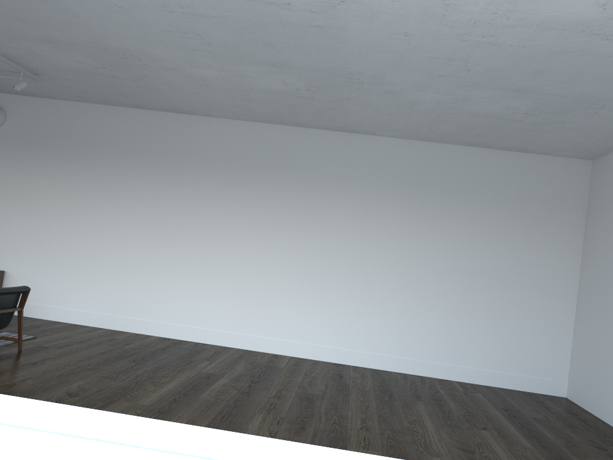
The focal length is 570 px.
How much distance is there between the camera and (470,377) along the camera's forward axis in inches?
302

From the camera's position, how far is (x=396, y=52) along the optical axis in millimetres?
4867

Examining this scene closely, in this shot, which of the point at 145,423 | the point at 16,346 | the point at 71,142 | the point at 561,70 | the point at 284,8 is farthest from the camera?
the point at 71,142

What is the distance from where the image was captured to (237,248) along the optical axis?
8077mm

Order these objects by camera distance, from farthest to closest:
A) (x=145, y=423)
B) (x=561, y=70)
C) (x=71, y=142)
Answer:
(x=71, y=142) → (x=561, y=70) → (x=145, y=423)

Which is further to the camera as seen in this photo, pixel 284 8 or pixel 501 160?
pixel 501 160

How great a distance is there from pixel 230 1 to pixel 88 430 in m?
3.27

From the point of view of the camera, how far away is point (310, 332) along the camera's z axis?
26.0 ft

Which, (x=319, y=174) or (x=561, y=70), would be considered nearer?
(x=561, y=70)

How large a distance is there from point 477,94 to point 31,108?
646 cm

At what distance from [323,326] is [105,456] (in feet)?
18.2

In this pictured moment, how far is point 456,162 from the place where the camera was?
7.89 m

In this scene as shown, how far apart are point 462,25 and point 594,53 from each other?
1.08 meters

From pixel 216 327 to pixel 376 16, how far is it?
5144mm

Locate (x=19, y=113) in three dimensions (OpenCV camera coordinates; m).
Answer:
(-4.27, -1.73, 8.49)

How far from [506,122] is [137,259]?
529 cm

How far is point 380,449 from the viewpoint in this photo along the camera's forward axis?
14.3 ft

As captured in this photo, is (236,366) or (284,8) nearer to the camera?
(284,8)

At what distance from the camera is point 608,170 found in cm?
717

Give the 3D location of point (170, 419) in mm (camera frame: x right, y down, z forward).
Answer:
(-1060, 1471, 4412)

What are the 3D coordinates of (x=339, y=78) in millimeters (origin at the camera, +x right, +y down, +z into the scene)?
(337, -1530, 5743)

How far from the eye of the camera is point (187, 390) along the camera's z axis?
5.35 m

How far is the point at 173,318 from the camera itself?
8.10 meters
